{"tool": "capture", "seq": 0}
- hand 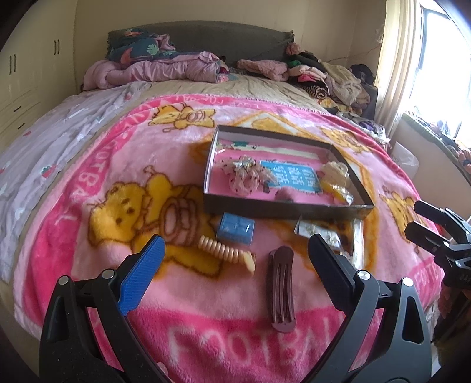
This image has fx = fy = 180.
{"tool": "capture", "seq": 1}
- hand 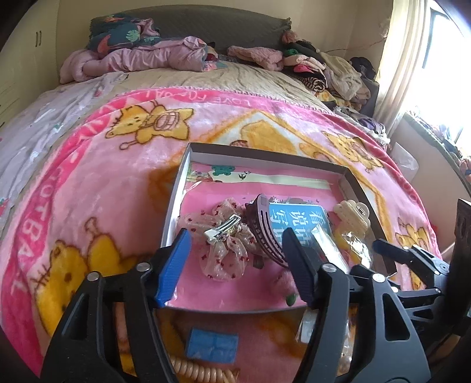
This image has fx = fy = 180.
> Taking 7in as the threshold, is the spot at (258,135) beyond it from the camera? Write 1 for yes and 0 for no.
1
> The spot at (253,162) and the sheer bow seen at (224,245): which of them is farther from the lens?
The spot at (253,162) sits farther back.
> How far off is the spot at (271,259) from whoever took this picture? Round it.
7in or so.
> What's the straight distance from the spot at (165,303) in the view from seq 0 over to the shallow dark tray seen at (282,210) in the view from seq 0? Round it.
Looks like 8in.
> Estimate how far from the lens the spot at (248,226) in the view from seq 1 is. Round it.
8in, roughly.
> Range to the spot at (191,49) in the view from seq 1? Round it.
33in.
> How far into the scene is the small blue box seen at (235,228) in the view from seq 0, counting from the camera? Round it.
9in from the camera.
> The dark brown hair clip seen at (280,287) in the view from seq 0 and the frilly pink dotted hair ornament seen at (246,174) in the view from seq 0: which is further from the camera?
Looks like the frilly pink dotted hair ornament.
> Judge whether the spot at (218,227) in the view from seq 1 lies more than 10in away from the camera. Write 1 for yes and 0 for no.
0
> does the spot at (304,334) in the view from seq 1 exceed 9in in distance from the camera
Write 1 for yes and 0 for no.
0
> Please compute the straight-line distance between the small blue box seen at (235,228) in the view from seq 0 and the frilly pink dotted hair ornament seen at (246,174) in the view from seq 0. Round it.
I'd say 4in.
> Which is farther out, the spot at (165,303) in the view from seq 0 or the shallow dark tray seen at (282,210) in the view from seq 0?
It would be the shallow dark tray seen at (282,210) in the view from seq 0.
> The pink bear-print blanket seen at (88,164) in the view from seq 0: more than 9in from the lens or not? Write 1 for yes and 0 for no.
1
